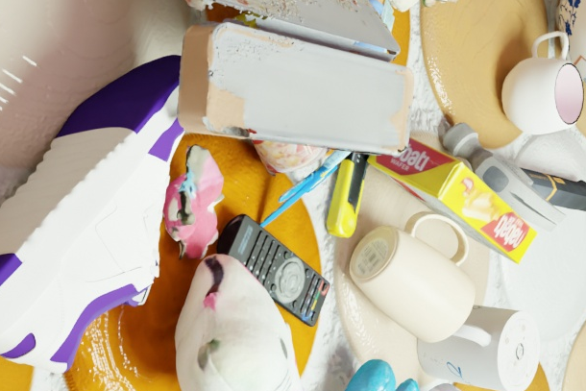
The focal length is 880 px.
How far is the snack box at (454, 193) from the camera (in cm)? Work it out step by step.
Edge pixels: (377, 155), (523, 256)
Real span ≈ 17.4 cm
Apparent span = √((523 − 377)² + (256 − 155)²) = 178 px
Distance = focal length × real span / apparent span = 880 × 17.4 / 178 = 86.0 cm
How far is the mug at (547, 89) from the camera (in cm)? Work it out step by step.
Edge pixels: (542, 34), (542, 134)
Real span ≈ 11.7 cm
Apparent span = 134 − 34 = 100 px
Distance = focal length × real span / apparent span = 880 × 11.7 / 100 = 103.0 cm
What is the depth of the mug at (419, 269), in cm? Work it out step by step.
Edge pixels: (426, 213), (427, 342)
Real span ≈ 12.3 cm
Apparent span = √((427 − 426)² + (342 − 213)²) = 129 px
Distance = focal length × real span / apparent span = 880 × 12.3 / 129 = 83.9 cm
